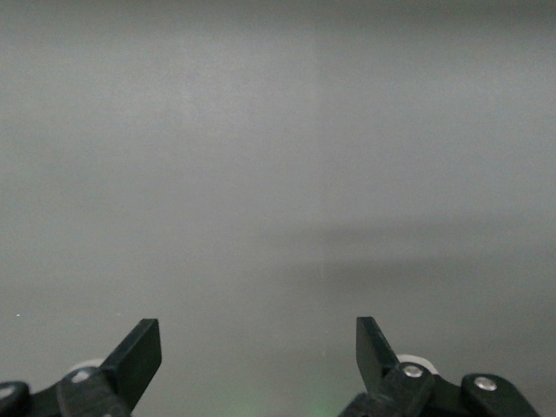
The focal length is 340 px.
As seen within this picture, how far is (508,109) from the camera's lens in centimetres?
54.5

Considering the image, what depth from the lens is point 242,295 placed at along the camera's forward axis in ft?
2.005

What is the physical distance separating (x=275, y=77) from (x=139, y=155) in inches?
10.23

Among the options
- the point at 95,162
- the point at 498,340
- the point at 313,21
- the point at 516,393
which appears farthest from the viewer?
the point at 498,340

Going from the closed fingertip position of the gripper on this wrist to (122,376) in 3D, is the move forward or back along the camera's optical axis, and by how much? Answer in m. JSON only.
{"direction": "back", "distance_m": 0.048}

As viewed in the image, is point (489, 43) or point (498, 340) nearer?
point (489, 43)

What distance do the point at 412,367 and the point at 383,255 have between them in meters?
0.509

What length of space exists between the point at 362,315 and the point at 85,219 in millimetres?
524

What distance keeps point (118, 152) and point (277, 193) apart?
276 mm

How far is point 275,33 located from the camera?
0.525 m

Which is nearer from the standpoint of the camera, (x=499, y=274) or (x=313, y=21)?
(x=313, y=21)

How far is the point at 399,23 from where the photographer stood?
52.1cm

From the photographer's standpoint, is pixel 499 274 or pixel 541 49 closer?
pixel 541 49

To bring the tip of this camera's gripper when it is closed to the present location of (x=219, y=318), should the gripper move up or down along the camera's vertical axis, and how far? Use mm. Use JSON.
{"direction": "down", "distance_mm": 134}

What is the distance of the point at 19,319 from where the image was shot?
2.042 ft

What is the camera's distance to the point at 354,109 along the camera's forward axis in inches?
21.52

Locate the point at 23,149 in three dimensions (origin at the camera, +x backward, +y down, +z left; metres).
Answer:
(-0.563, -0.105, 0.435)

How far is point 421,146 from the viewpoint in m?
0.558

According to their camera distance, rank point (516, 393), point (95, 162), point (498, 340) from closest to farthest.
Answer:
point (516, 393), point (95, 162), point (498, 340)

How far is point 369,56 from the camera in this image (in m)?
0.531

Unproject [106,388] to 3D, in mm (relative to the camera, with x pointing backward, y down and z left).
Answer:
(-101, 53, 53)

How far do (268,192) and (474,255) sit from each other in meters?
0.382

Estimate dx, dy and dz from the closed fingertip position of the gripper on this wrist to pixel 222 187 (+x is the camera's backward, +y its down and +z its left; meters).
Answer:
(-0.409, -0.105, 0.088)

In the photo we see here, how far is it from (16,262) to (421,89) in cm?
76.3

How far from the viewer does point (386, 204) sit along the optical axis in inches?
22.72

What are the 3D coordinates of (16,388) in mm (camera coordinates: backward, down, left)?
(-101, 53, 79)

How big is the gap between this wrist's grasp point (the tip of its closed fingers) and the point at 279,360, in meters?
0.521
